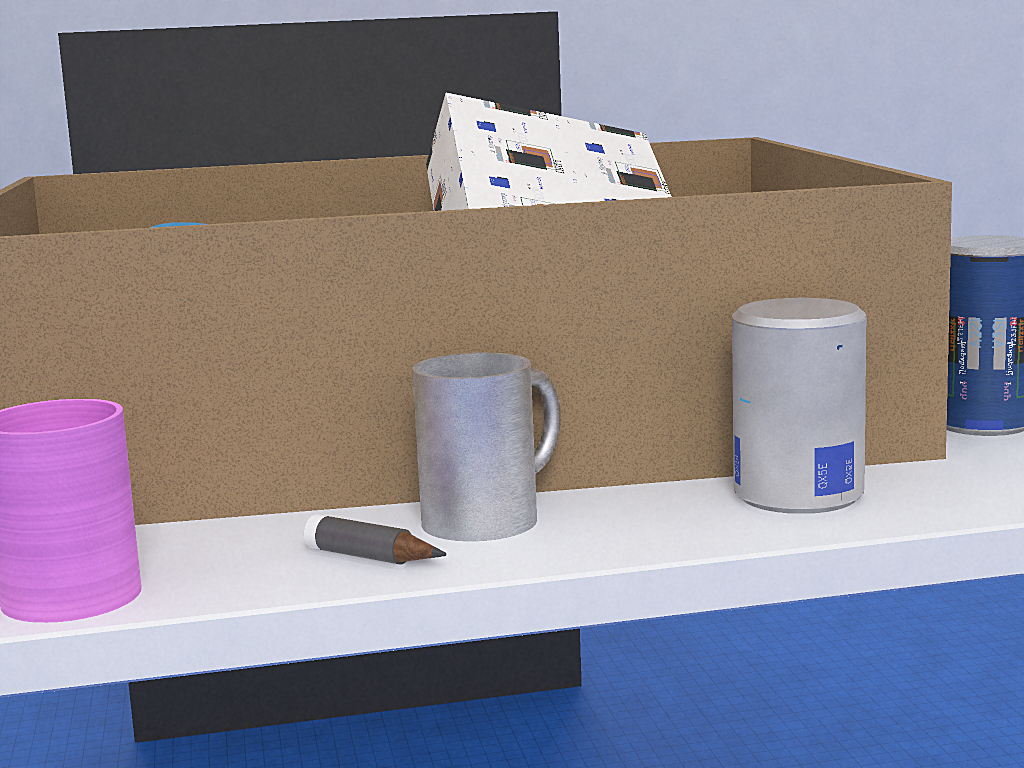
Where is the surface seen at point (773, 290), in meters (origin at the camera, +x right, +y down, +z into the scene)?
(0.154, -0.055, 0.904)

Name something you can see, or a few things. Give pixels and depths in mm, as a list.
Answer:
- mug [480,443]: 819 mm
- marker [366,540]: 801 mm

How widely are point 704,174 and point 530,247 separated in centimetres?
44.2

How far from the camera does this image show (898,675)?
265.4 centimetres

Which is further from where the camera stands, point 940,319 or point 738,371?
point 940,319

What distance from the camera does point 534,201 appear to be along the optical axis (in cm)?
103.5

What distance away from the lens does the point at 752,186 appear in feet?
4.22

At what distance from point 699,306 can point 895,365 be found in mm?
128

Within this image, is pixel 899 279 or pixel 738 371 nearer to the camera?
pixel 738 371

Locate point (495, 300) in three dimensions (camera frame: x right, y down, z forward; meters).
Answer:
(-0.010, -0.048, 0.884)

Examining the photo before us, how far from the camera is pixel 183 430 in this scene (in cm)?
87.6

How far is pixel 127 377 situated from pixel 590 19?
258.6cm

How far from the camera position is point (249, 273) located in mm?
861

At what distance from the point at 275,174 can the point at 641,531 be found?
0.54m

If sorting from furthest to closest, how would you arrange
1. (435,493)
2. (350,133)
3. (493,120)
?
1. (350,133)
2. (493,120)
3. (435,493)

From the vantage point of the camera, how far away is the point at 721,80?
130.34 inches

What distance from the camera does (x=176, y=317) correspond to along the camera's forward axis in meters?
0.86

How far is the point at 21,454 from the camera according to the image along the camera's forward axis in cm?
72.3
